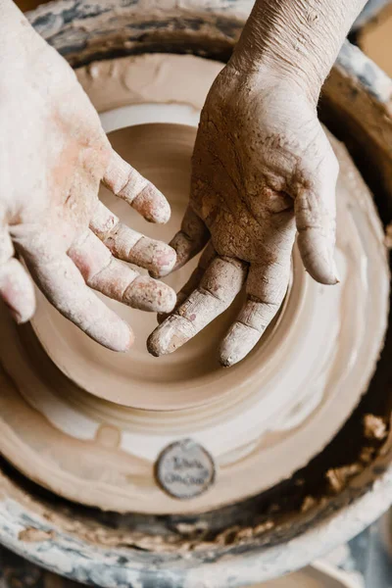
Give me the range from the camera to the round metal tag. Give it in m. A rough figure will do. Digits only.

0.50

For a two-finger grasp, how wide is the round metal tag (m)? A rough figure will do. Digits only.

0.04

